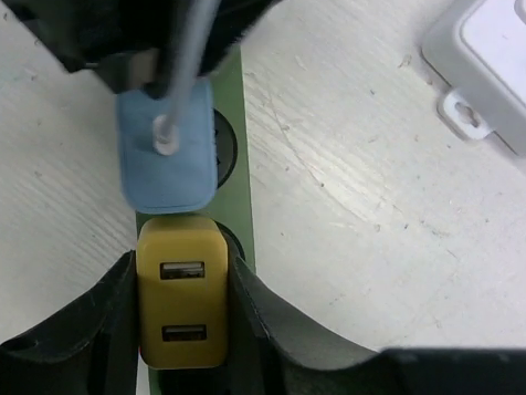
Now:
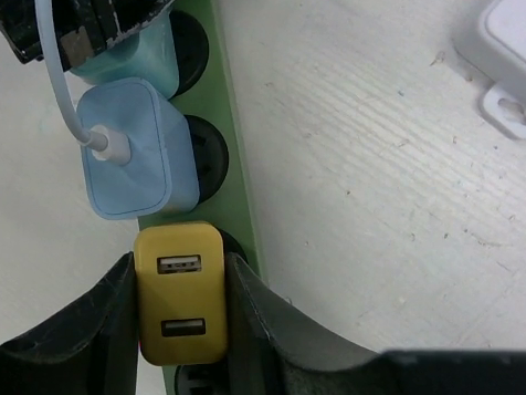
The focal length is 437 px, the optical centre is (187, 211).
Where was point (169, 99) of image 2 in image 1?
moved
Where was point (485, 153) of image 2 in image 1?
[441, 151]
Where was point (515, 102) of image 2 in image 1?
[467, 106]
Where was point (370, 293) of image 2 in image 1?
[339, 282]
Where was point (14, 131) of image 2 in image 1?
out of view
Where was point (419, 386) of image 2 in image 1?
on the gripper
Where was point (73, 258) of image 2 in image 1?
[29, 254]
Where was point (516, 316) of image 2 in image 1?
[459, 297]
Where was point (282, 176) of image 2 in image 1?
[260, 168]
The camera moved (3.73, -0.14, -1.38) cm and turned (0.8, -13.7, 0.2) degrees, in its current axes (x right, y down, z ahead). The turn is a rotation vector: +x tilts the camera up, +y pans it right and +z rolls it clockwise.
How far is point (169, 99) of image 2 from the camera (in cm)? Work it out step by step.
In image 1: it moved, so can't triangulate
Depth by eye: about 17.7 cm
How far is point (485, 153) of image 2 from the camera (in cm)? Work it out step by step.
In image 1: (441, 151)
Lens distortion: small
Corrected for the turn = (441, 151) rotated by (-0.8, 13.7, -0.2) degrees = (606, 145)
Disparity in x = 606 - 485 = 121 px
Pixels from centre = 606 - 187 = 419 px
Depth = (focal length * move right - pixels from centre * move ahead) / disparity = (437 * 3.73 - 419 * (-1.38)) / 121 = (1630.01 - (-578.22)) / 121 = 2208.23 / 121 = 18.2 cm
